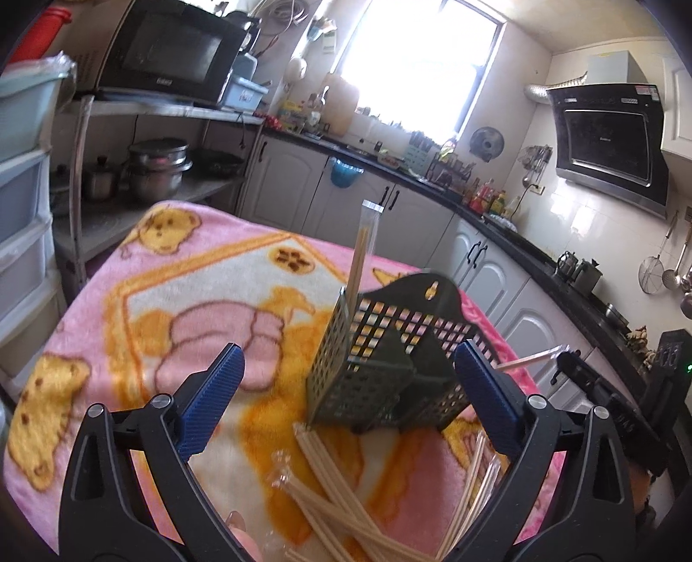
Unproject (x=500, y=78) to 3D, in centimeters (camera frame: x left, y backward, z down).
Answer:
(-130.6, -149.1, -166.3)

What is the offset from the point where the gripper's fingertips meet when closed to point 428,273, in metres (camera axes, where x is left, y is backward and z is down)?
(-0.078, -0.111, -0.037)

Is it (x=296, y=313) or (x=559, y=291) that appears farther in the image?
(x=559, y=291)

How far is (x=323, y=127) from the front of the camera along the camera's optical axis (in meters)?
1.747

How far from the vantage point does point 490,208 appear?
5.578ft

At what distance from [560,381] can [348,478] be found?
0.685 m

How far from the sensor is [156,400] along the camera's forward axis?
0.208 ft

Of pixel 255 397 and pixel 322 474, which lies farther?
pixel 255 397

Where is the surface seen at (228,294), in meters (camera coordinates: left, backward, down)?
(0.161, -0.345, 0.025)

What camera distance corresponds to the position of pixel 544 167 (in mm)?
1422

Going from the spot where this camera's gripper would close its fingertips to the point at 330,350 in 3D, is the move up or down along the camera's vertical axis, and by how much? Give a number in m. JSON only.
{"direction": "down", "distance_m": 0.030}

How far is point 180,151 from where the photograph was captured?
2.287 feet

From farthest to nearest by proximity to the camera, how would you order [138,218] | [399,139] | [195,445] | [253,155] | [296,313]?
[399,139]
[253,155]
[138,218]
[296,313]
[195,445]

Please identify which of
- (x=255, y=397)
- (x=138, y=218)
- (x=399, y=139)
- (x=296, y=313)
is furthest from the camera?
(x=399, y=139)

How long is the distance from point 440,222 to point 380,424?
148.2 centimetres

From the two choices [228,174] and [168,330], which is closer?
[168,330]

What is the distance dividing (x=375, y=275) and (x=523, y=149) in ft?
6.862

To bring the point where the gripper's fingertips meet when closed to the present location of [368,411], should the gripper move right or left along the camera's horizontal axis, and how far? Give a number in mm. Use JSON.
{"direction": "right", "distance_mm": 23}

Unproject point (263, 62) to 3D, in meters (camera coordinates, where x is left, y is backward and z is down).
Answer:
(0.535, -1.276, -1.399)

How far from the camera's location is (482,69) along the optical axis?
1548mm

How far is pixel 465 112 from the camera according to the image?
173.6 cm

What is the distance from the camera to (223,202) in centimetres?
146.0

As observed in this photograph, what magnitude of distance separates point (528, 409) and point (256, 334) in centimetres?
29.7

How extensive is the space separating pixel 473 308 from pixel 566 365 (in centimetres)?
51.0

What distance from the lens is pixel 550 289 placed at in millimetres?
660

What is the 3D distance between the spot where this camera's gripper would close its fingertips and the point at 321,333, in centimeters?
23.0

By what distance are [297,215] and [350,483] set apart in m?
1.509
